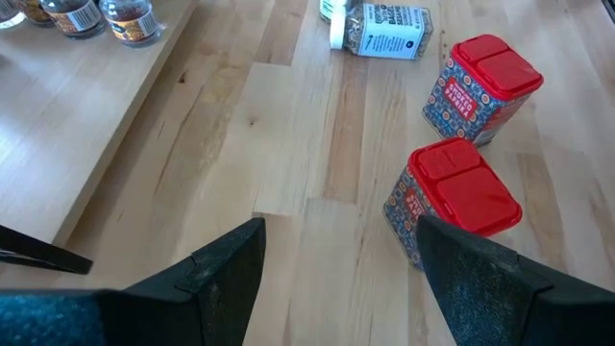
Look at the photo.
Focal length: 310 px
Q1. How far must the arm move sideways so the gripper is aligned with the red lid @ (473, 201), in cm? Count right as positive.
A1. 8.8

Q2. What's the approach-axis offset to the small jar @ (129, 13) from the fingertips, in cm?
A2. 20.9

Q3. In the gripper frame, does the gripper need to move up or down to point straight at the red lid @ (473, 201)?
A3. down

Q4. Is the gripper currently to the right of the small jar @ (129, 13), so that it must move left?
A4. Yes.

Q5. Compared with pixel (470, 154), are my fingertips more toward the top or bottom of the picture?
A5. Bottom.

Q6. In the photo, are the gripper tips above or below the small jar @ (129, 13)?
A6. Below.

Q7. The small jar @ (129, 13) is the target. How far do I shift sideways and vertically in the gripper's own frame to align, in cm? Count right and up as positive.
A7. [-17.1, 9.7]

